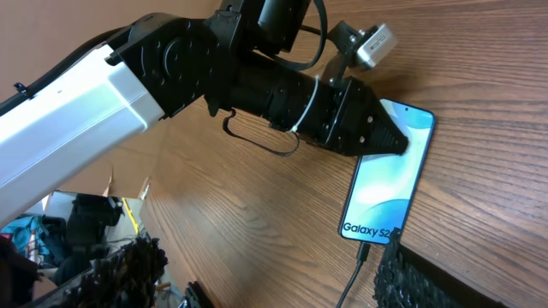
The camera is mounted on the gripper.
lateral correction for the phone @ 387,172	Right
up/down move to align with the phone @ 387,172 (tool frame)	Down 8 cm
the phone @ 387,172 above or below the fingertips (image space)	Above
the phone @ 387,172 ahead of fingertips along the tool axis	20 cm
